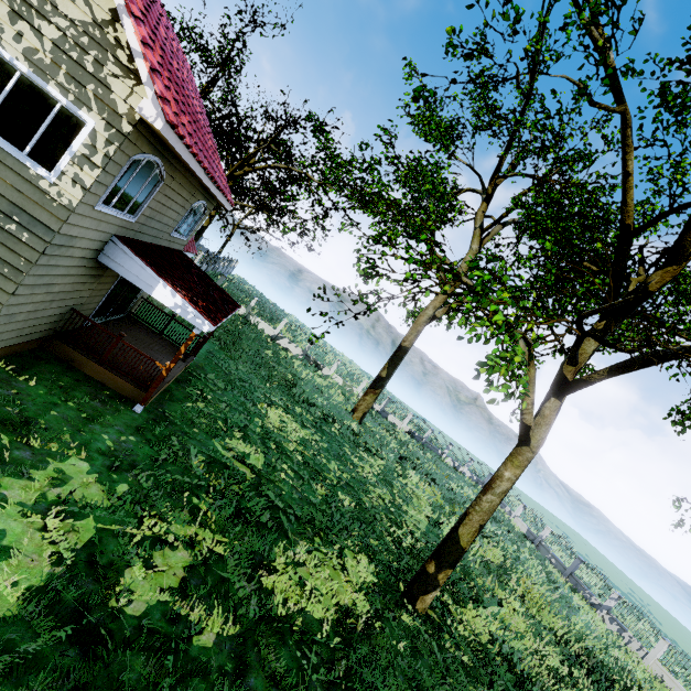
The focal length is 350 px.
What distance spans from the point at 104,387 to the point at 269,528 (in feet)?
19.2

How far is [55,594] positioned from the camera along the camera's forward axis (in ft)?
15.6

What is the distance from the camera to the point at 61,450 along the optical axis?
22.8 feet

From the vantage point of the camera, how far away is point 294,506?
1072 centimetres

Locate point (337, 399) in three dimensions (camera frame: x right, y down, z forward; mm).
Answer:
(-590, 4216, 27504)

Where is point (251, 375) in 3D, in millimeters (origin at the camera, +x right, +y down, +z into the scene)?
(-5089, 1626, 19226)

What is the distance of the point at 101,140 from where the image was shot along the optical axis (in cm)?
659

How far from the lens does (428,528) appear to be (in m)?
17.2

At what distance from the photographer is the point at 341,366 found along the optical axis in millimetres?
45431

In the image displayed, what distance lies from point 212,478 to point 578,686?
50.6ft

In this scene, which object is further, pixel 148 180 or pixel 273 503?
pixel 273 503

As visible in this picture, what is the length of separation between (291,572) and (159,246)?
1049cm

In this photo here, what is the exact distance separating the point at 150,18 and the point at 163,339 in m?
9.99

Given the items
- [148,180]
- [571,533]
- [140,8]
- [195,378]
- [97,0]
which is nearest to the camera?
[97,0]

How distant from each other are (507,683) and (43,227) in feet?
53.9

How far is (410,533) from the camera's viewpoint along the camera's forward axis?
1498 centimetres

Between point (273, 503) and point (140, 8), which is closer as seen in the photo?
point (140, 8)

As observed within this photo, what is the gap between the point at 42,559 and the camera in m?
5.17

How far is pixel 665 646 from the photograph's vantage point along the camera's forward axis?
21.3 meters

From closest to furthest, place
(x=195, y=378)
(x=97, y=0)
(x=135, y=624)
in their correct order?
(x=135, y=624) < (x=97, y=0) < (x=195, y=378)

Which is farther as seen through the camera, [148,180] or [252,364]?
[252,364]

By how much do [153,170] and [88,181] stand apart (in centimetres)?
207

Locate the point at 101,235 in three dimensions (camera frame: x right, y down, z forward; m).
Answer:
(-5.68, -2.57, 8.24)
